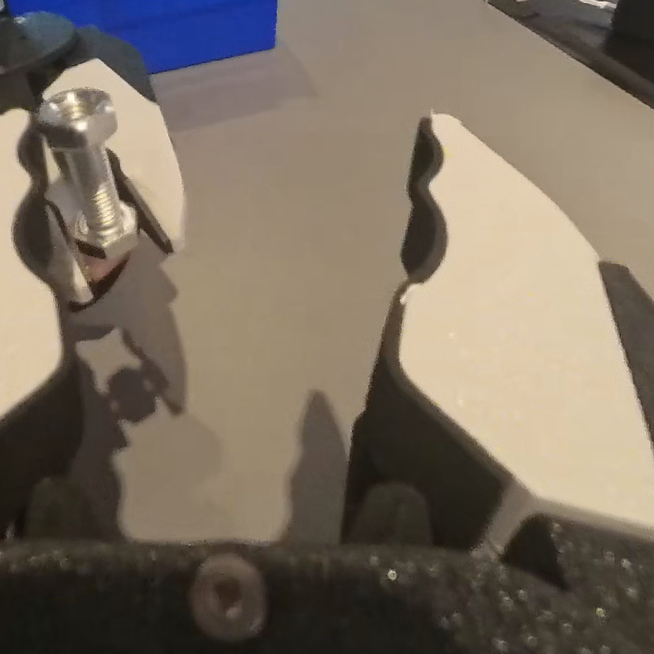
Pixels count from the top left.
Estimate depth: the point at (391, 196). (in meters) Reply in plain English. Along the camera's viewing axis, the point at (391, 196) is 0.381 m out.
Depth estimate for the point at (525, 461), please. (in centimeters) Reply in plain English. The estimated depth of the point at (525, 461) from the camera is 7.3 cm.
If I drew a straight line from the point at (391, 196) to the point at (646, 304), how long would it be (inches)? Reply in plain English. Measured in 3D, the distance from the point at (391, 196) to the point at (646, 304) is 11.9 in.
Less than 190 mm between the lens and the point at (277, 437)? No
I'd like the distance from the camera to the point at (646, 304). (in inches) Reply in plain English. From where the picture was taken, the point at (646, 304) is about 3.6 in away.
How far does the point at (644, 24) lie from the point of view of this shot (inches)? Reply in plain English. The camera is separated from the point at (644, 24) by 19.0 in.
